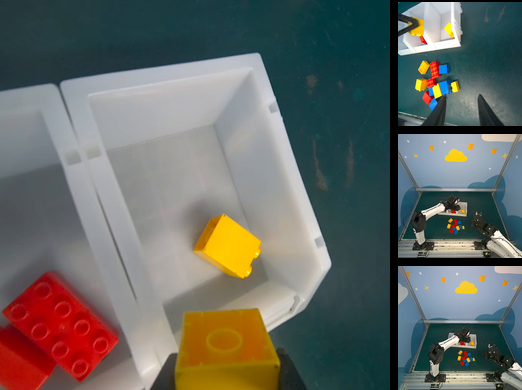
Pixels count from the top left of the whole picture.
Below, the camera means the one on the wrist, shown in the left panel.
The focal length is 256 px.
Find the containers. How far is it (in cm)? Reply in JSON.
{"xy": [165, 74], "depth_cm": 14.7}
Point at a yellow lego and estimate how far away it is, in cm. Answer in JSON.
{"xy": [224, 339], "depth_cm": 8.6}
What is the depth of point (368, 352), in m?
0.27
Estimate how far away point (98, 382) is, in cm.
17.5
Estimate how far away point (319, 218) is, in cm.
26.5
